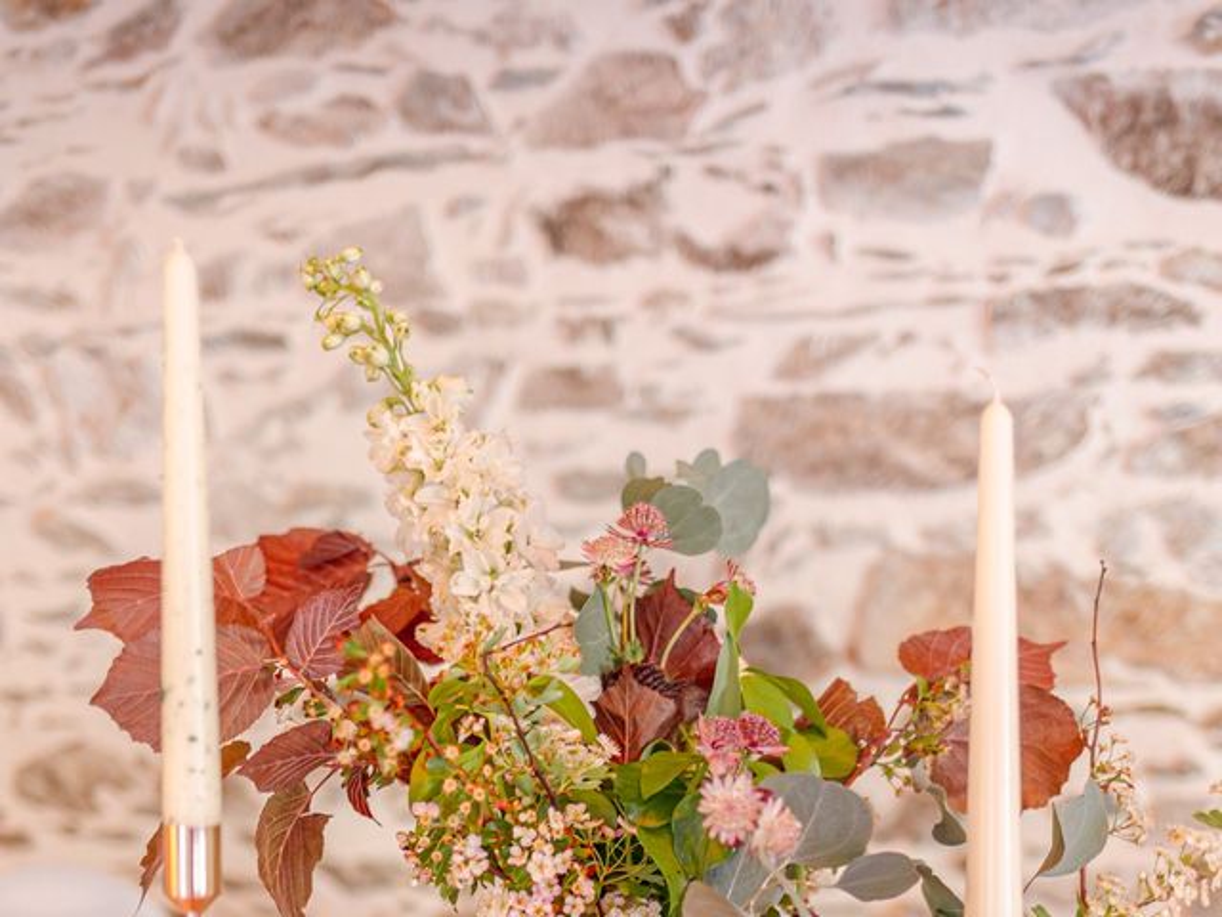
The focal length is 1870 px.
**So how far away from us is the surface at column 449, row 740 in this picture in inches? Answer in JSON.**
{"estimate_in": 32.7}

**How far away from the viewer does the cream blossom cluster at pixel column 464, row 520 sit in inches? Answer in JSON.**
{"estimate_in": 32.5}

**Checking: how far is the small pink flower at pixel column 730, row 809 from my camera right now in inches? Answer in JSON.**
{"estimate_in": 28.7}

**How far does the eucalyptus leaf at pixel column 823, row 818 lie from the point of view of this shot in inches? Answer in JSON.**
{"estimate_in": 30.1}

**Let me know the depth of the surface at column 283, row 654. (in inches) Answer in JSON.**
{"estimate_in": 33.4}

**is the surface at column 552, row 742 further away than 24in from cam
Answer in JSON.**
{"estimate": true}

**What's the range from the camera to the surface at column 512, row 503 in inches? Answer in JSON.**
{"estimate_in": 33.5}

